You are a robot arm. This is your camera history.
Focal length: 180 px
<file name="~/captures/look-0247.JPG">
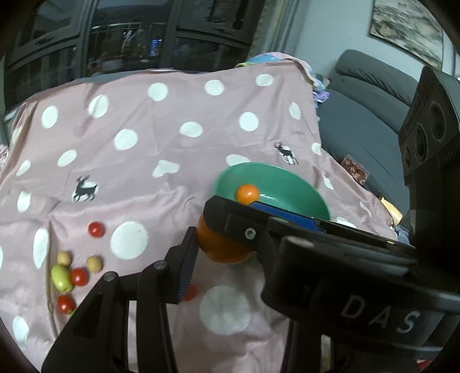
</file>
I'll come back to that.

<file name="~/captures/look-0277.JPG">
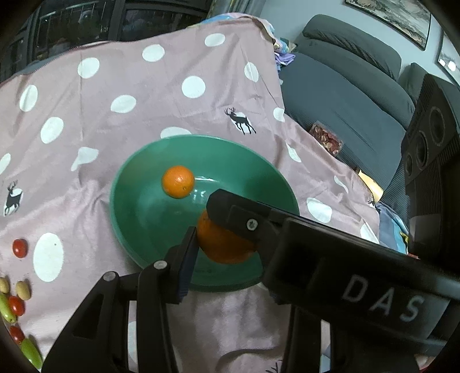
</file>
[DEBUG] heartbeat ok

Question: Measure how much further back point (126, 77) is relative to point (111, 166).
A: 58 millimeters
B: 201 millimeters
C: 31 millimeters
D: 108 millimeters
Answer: D

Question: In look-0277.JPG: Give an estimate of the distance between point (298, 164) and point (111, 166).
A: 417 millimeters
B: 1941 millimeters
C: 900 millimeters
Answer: A

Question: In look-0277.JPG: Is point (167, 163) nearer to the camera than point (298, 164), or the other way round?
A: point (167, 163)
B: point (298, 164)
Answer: A

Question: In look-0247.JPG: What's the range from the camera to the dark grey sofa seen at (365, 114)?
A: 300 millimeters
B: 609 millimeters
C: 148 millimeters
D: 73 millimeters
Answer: B

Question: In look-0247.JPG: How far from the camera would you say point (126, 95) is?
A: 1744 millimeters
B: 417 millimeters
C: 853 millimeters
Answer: B

